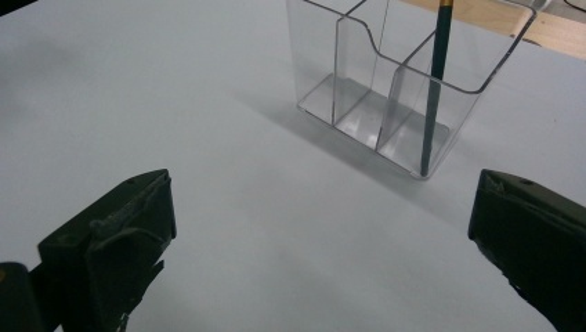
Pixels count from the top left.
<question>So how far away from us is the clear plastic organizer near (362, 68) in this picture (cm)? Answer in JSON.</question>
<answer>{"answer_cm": 18.1}</answer>
